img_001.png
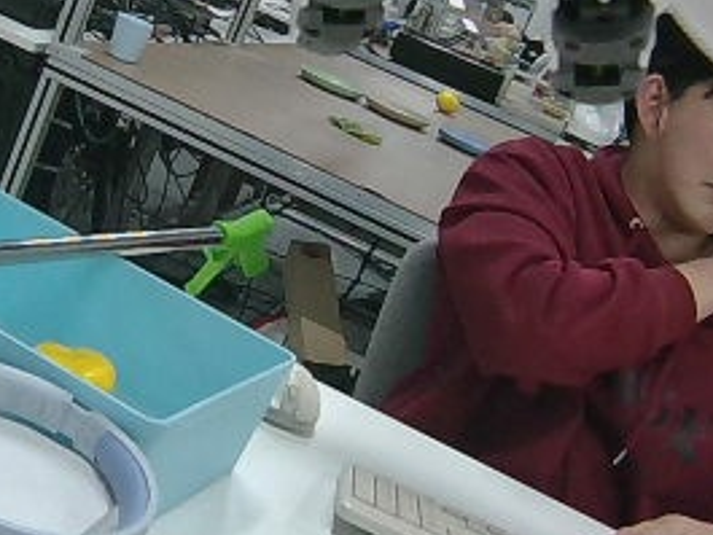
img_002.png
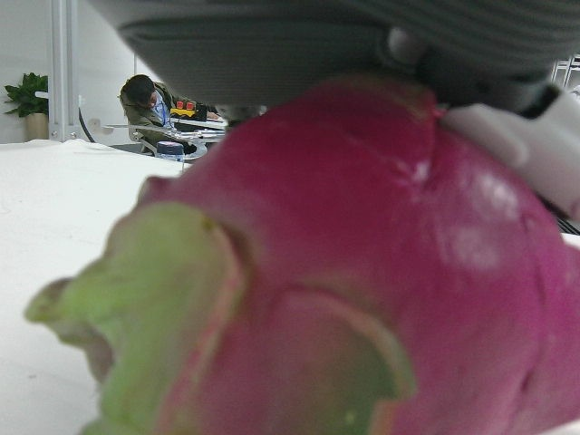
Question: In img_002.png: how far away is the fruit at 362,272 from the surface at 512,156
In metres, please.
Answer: 0.04 metres

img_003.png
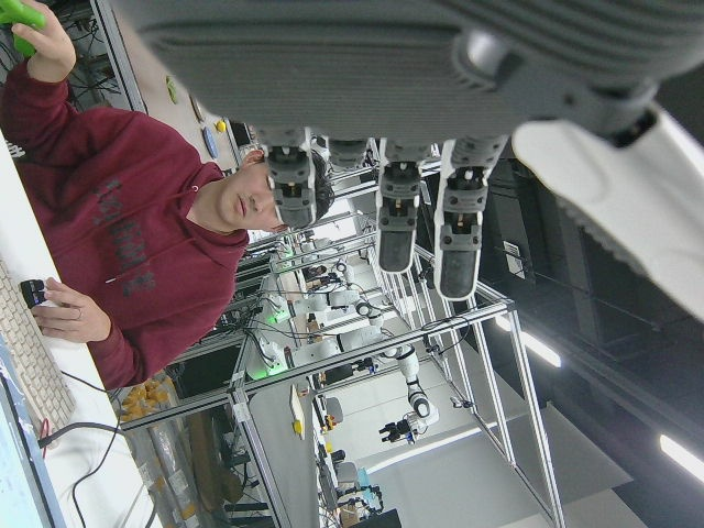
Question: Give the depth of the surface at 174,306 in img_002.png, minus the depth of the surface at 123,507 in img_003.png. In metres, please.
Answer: -0.93 metres

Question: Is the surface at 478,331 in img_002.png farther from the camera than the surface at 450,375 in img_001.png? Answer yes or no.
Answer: no

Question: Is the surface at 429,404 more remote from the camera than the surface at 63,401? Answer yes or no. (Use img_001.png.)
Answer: yes

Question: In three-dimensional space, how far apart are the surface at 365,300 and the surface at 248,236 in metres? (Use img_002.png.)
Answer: 0.02 metres

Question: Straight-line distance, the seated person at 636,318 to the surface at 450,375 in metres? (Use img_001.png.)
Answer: 0.20 metres

